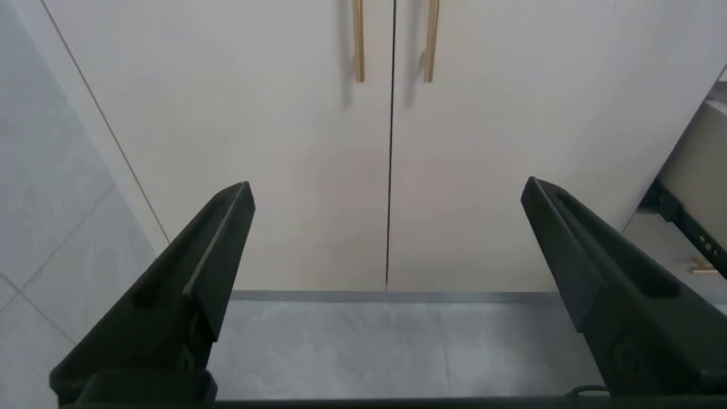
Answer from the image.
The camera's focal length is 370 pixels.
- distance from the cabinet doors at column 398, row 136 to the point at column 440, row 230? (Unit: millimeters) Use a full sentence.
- The actual distance between the cabinet doors at column 398, row 136 and the point at column 440, row 230 is close to 197mm.
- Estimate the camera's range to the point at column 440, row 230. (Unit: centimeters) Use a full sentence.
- The camera sees the point at column 440, row 230 at a depth of 62.5cm.
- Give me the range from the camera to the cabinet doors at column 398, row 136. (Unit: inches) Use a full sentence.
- In camera coordinates, the cabinet doors at column 398, row 136 has a depth of 20.0in.
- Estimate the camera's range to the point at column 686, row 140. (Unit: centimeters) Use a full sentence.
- The distance from the camera to the point at column 686, row 140 is 50.7cm.
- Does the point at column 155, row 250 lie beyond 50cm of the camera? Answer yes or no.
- Yes.
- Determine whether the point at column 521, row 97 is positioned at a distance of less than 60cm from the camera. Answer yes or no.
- Yes.
